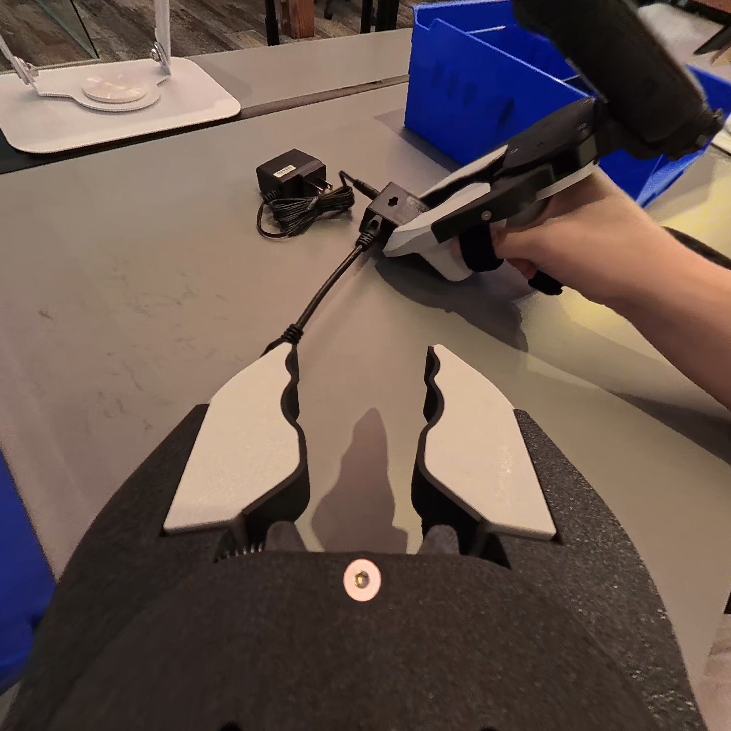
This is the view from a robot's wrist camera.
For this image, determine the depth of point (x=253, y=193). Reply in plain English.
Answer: Its depth is about 11.7 inches.
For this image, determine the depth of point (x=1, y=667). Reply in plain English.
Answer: Its depth is about 3.9 inches.
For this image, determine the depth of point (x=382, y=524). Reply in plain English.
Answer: Its depth is about 6.8 inches.
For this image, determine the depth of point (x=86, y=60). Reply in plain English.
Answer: Its depth is about 71.4 inches.
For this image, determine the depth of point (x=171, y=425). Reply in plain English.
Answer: Its depth is about 7.2 inches.
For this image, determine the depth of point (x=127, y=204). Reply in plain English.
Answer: Its depth is about 10.6 inches.
